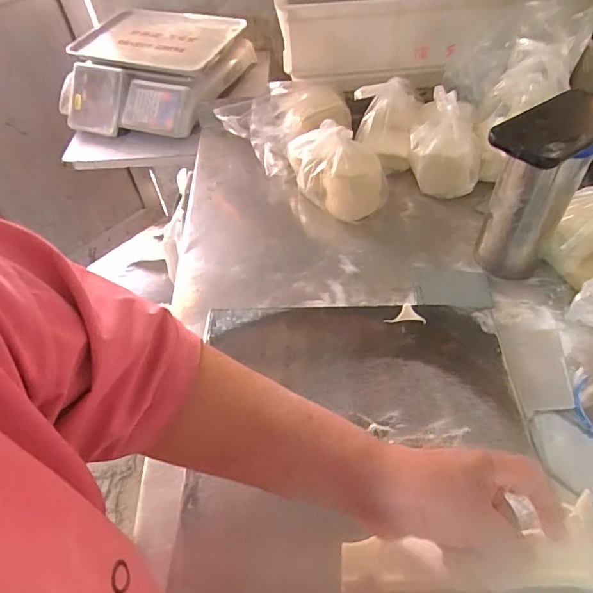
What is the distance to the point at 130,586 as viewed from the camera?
9.35 inches

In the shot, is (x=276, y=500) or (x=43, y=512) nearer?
(x=43, y=512)

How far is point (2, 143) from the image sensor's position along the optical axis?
1.37 m

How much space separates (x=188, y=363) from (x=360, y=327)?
329 millimetres

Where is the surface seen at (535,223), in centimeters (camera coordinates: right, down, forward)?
(30.0, -9.1, 59.4)

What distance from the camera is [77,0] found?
116.2 centimetres

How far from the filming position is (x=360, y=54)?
862 mm

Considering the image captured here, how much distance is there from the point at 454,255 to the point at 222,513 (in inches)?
18.49

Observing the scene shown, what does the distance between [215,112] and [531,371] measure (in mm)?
689

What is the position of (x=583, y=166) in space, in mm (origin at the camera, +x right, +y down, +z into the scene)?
(329, -149, 543)

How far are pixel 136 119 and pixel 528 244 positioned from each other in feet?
2.68

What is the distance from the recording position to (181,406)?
29.9cm

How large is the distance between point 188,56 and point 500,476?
1040 millimetres

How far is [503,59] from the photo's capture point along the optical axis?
77.1cm

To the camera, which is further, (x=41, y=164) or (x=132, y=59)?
(x=41, y=164)

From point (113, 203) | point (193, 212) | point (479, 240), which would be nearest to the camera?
point (479, 240)

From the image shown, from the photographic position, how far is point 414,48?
858mm

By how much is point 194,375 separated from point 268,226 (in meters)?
0.49

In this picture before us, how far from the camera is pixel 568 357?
0.58 meters

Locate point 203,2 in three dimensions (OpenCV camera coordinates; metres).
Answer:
(-0.230, -0.726, 1.170)

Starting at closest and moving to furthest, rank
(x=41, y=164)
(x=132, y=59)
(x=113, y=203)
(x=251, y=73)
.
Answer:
(x=132, y=59) → (x=251, y=73) → (x=41, y=164) → (x=113, y=203)

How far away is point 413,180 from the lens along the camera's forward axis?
818mm
